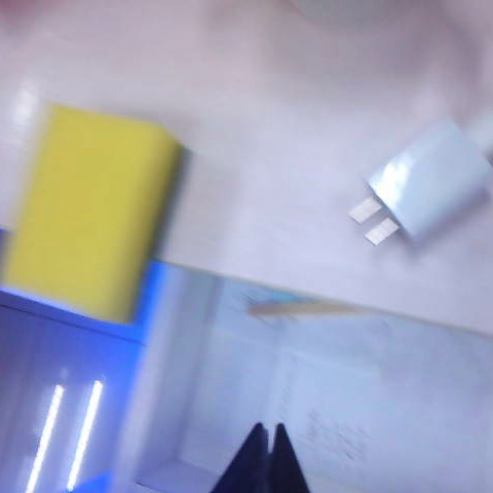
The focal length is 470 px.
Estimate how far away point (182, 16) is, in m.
0.253
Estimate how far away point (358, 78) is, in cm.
23.2
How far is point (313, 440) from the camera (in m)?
0.383
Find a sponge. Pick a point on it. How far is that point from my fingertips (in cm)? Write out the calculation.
Where the fingertips would meet: pixel (268, 426), depth ≈ 9.6 cm
Sponge: pixel (76, 252), depth ≈ 22.1 cm
Forward = object depth - fingertip depth = 22.1 - 9.6 = 12.5 cm
Right of the fingertips ≈ -10.2 cm
Down from the fingertips ≈ -3.4 cm
Distance = sqrt(forward^2 + right^2 + down^2) = sqrt(12.5^2 + (-10.2)^2 + (-3.4)^2) = 16.5 cm
